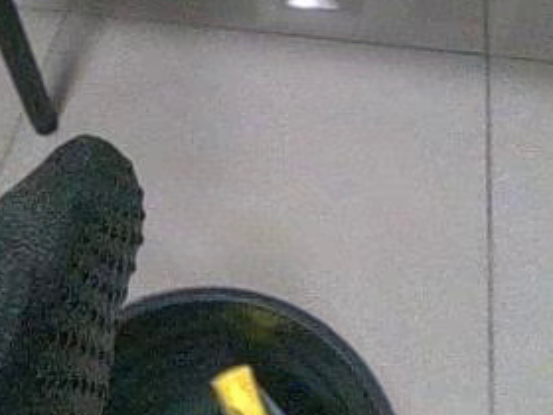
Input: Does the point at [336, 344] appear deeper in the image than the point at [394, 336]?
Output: Nope
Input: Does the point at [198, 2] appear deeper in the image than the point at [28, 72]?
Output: Yep
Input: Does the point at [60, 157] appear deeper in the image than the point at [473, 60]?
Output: Nope
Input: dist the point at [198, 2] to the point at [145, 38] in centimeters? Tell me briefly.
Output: Just about 8.5 cm.
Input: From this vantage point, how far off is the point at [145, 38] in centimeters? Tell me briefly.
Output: It's 95.9 cm away.
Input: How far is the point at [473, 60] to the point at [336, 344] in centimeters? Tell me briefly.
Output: Roughly 52.5 cm.
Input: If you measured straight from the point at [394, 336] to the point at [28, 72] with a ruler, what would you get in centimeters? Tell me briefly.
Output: 45.0 cm
